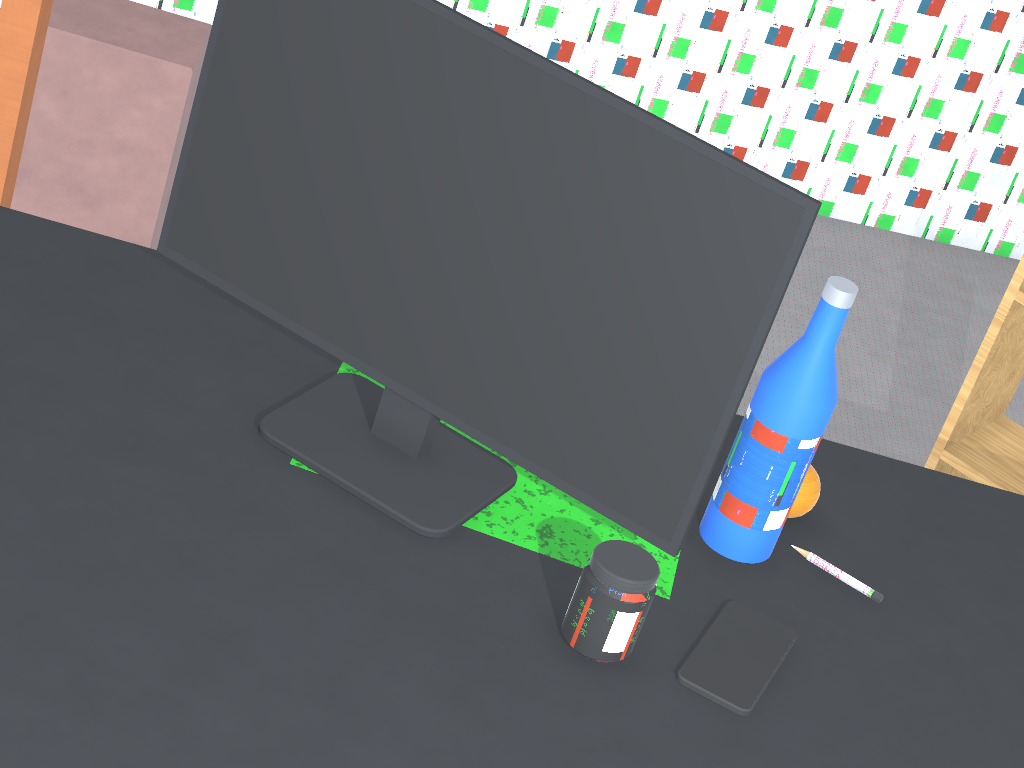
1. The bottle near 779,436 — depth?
2.24 m
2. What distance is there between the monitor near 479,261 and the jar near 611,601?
0.33 m
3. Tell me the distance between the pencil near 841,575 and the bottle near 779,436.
0.18 m
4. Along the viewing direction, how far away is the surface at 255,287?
2.29 m
